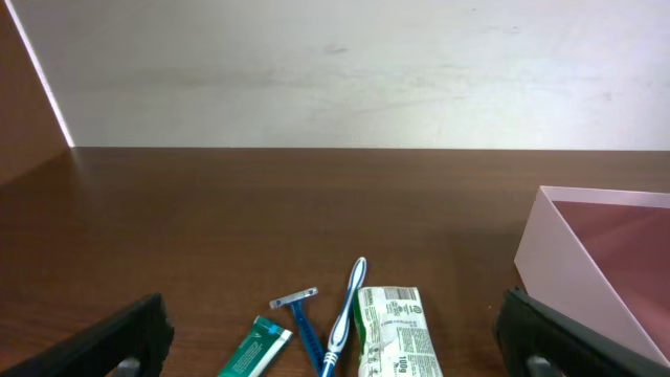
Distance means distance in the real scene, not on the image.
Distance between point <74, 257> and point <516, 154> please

66.5cm.

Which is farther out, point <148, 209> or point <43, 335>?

Point <148, 209>.

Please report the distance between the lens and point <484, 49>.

53.6cm.

